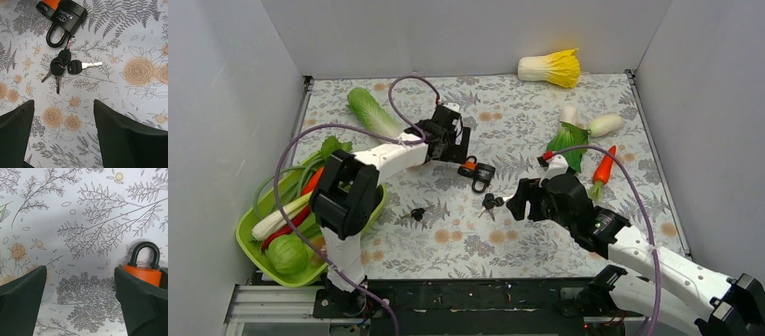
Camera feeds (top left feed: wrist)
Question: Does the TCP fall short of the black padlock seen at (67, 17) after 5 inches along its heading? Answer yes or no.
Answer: Yes.

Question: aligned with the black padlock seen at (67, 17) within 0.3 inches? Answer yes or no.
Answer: No.

